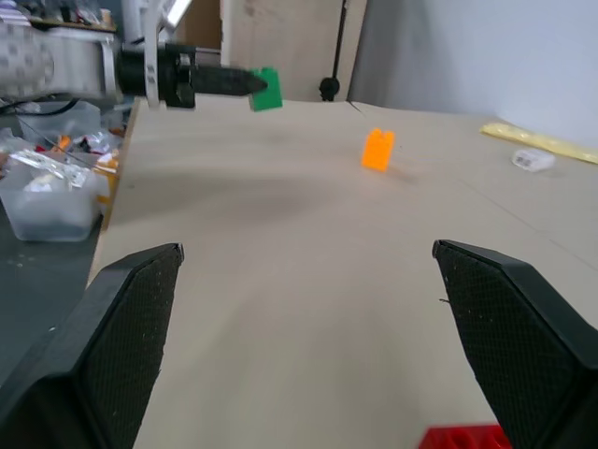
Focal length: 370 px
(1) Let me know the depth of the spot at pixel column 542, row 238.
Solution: About 34.7 cm
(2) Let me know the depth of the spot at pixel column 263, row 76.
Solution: About 36.4 cm
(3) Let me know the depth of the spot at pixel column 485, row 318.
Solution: About 7.8 cm
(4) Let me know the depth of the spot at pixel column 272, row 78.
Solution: About 36.9 cm
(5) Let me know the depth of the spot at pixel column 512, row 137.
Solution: About 69.9 cm
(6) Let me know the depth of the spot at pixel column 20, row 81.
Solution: About 28.1 cm
